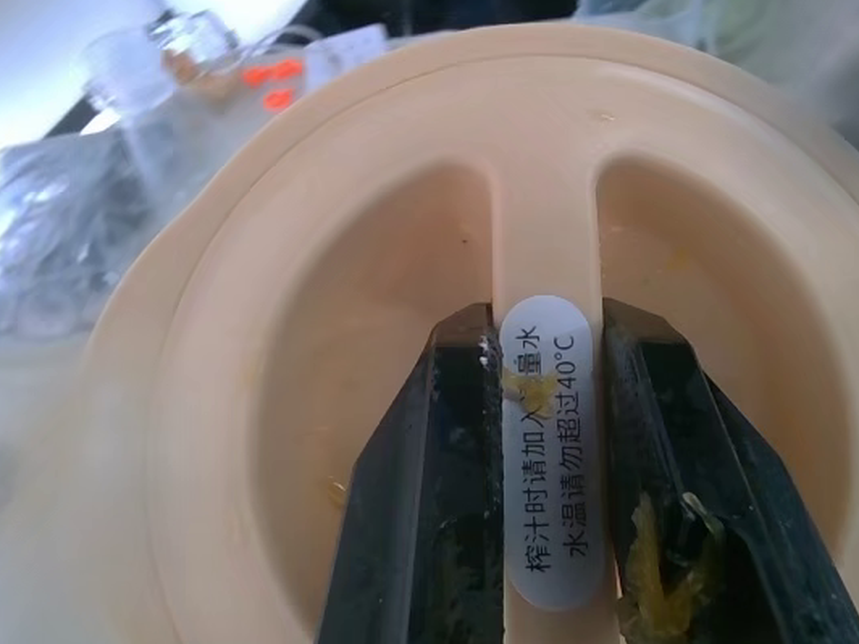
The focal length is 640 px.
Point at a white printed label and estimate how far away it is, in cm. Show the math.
Position in the image: (553, 467)
Opposite edges: (546, 295), (556, 608)
Size in pixels = √((556 − 546)² + (608 − 295)²) = 313 px
True size ≈ 4.1 cm
Depth = focal length × true size ÷ size in pixels = 640 × 4.1 ÷ 313 = 8.4 cm
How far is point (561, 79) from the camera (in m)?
0.117
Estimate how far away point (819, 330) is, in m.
0.102
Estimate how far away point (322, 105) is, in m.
0.119
